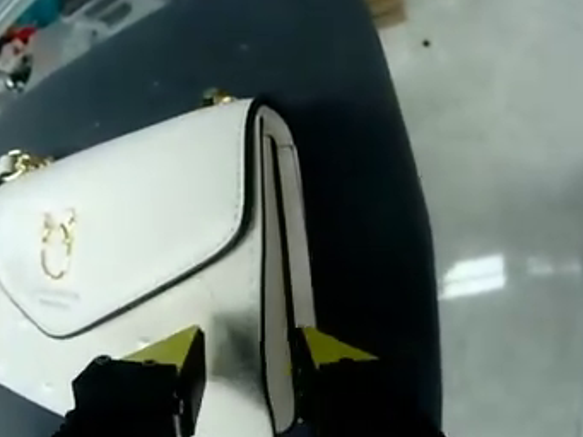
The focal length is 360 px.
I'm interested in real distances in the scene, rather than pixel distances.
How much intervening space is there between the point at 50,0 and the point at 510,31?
2106mm

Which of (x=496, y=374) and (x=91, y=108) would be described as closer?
(x=91, y=108)

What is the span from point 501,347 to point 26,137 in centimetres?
102.5

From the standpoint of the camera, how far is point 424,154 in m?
0.898

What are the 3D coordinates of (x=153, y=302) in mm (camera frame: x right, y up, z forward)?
(-51, -33, 127)

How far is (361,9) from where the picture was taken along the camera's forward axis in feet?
0.511

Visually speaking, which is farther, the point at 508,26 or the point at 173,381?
the point at 508,26

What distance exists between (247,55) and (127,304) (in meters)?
0.136

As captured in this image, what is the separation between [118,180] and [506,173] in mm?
930

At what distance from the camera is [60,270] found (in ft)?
0.493

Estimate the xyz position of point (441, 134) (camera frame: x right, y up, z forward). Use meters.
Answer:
(0.403, 0.215, 0.884)

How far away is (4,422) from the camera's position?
245mm

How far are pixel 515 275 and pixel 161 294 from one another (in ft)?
2.994

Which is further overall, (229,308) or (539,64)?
(539,64)

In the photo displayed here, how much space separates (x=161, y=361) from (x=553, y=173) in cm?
100.2

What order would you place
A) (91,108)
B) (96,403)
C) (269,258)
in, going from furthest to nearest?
(91,108)
(269,258)
(96,403)

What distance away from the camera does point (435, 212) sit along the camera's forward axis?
2.876 feet

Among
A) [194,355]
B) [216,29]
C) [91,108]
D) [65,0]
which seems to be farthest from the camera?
[65,0]

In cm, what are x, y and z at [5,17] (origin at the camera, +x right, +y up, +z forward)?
(-58.6, 41.5, 49.1)

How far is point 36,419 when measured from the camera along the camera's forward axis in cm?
22.0

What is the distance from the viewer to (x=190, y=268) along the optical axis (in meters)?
0.117

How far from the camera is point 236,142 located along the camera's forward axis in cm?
11.8

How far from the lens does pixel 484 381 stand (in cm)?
78.3
